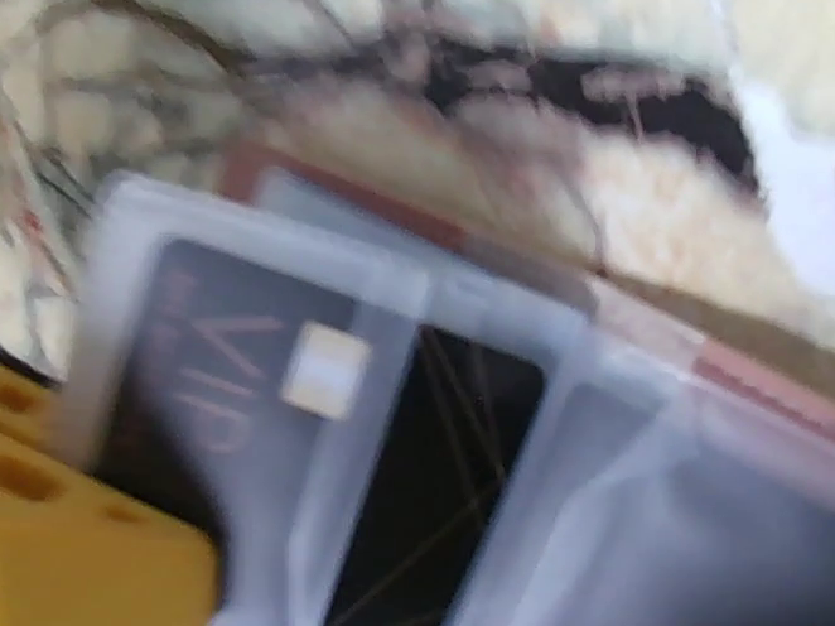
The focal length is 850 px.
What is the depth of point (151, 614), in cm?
10.4
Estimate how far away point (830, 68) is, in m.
0.089
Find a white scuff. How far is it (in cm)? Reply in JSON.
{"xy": [802, 181], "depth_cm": 9.2}
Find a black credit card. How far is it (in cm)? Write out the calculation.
Location: (467, 405)
Edges: (343, 563), (449, 606)
Span in the image = √((449 - 343)² + (606 - 563)²) = 114 px
Physical span ≈ 1.6 cm
Depth = focal length × physical span / span in the image = 850 × 1.6 / 114 = 11.9 cm
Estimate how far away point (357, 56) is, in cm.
15.0
